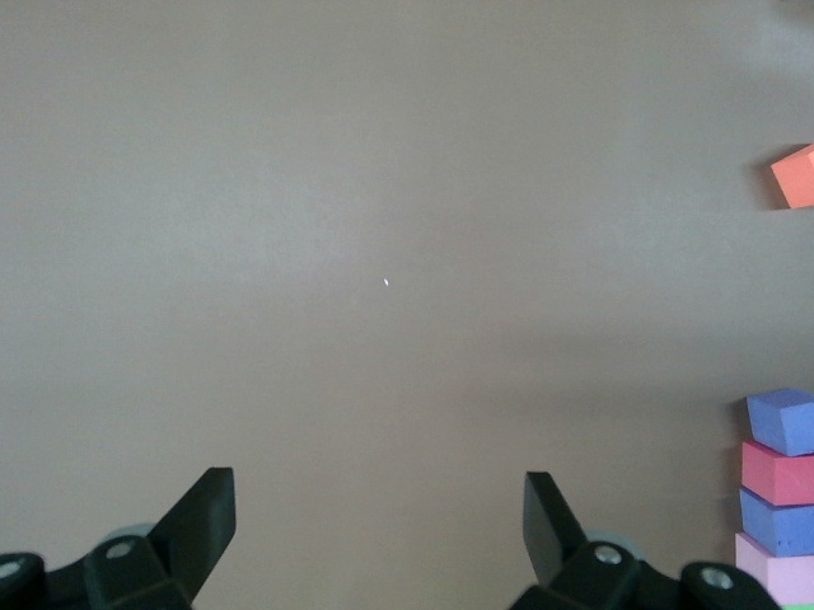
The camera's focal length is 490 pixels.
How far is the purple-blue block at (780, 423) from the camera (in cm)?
61.9
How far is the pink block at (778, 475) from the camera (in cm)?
61.2
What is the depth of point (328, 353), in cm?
64.1
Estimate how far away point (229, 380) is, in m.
0.645
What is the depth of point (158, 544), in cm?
11.6
